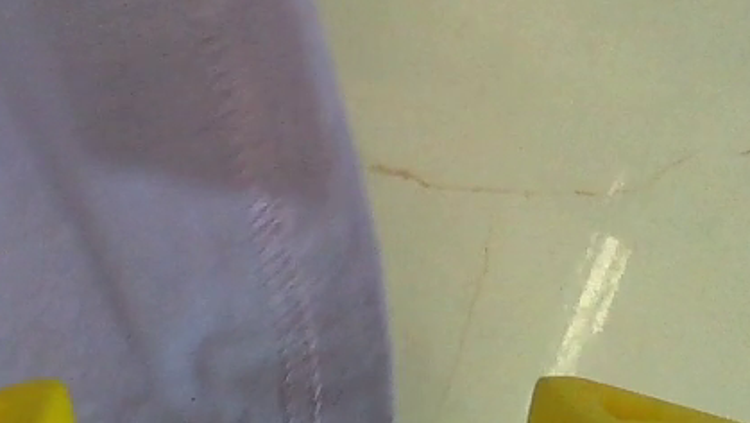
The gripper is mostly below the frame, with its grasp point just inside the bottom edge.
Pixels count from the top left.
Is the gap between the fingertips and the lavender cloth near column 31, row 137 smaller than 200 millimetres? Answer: yes
